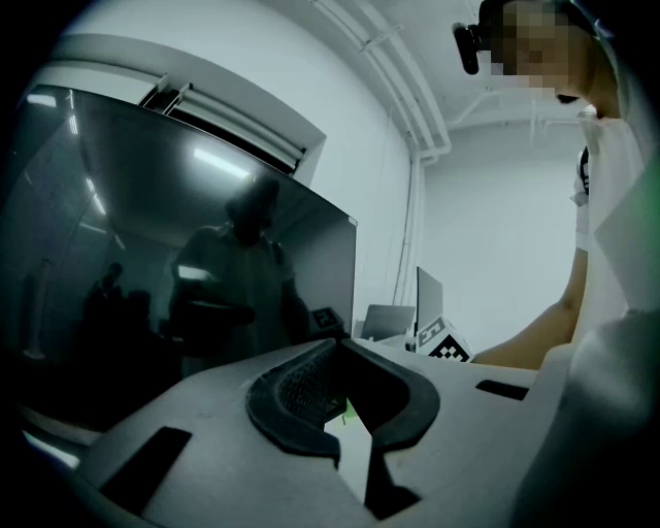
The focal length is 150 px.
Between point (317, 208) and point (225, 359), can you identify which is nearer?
point (225, 359)

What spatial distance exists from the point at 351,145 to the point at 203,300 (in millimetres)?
1012

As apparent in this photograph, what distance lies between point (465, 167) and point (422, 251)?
1.148m

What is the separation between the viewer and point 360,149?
0.854 metres

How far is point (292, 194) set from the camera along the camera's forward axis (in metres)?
0.202

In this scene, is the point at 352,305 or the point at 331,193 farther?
the point at 331,193

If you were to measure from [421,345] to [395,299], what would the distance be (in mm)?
1210

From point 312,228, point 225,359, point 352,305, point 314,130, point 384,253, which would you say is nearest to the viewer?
point 225,359

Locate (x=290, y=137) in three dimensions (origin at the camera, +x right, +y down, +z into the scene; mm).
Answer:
(-235, -664, 680)

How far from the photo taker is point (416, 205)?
4.520ft

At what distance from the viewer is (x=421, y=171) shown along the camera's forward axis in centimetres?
155.3

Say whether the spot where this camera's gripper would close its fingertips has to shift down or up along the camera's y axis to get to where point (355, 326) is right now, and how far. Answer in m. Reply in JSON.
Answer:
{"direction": "down", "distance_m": 0.345}

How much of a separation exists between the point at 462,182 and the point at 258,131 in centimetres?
193.5

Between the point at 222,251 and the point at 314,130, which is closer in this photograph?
the point at 222,251

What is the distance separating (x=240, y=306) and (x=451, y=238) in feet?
5.686

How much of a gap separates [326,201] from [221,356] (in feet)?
0.836

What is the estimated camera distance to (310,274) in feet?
0.697

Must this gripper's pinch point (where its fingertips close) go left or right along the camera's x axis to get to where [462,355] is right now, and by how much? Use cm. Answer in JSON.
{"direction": "right", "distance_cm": 16.7}

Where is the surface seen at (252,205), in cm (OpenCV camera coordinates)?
(-9.4, -6.5, 16.0)

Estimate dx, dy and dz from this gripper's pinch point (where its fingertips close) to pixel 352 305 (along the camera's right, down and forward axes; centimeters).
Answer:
(2.3, 2.4, 16.1)

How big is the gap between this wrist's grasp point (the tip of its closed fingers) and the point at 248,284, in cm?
11.1

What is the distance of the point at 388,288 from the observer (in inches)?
48.07

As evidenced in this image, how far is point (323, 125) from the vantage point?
0.634 metres

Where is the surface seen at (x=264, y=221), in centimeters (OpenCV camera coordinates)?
(-8.2, -4.9, 17.0)

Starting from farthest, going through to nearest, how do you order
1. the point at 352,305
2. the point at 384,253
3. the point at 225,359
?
the point at 384,253
the point at 352,305
the point at 225,359

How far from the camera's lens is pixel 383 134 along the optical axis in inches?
42.25

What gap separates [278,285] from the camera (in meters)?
0.176
